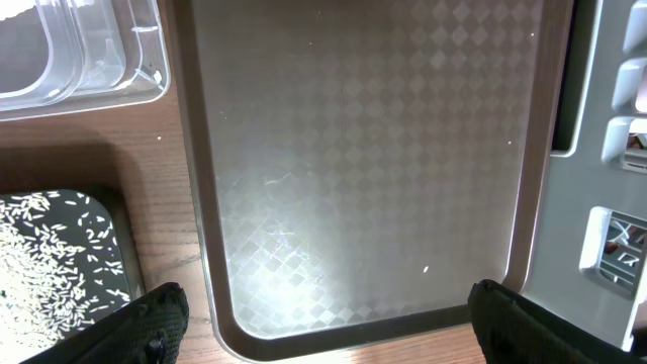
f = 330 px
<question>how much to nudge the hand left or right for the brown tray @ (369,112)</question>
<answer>Just about 3.5 cm right.</answer>
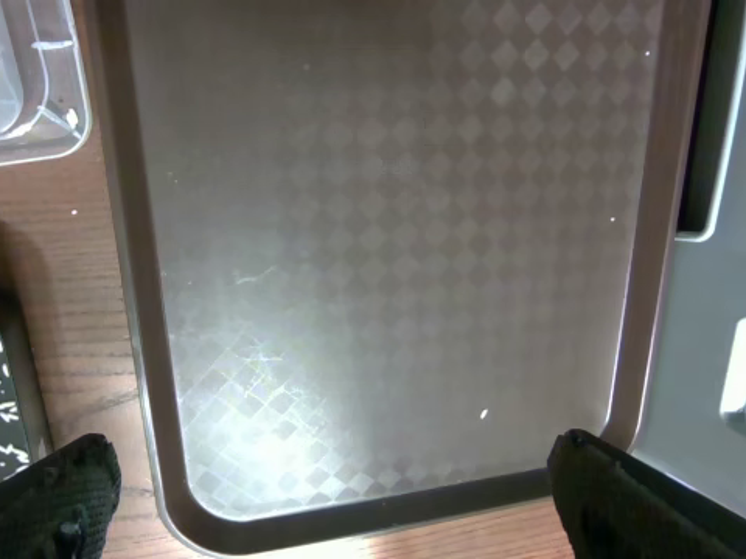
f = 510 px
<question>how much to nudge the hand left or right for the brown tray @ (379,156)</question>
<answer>Just about 2.5 cm right.</answer>
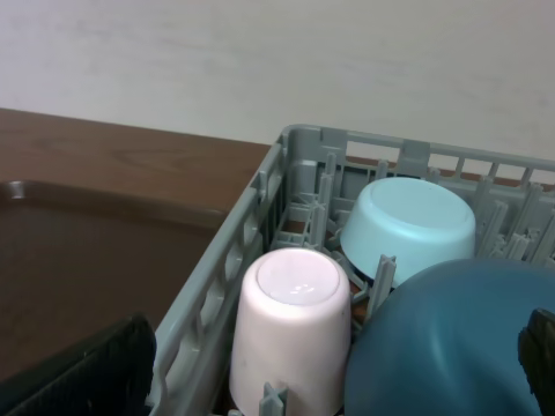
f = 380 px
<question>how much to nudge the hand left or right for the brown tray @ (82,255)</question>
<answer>Just about 23.0 cm left.</answer>
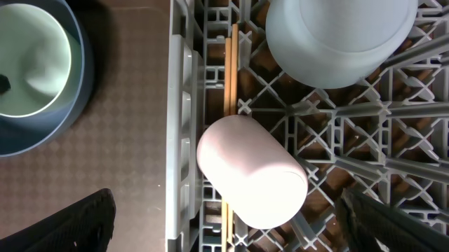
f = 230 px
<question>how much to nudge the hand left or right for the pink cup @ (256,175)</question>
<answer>Just about 2.3 cm right.</answer>
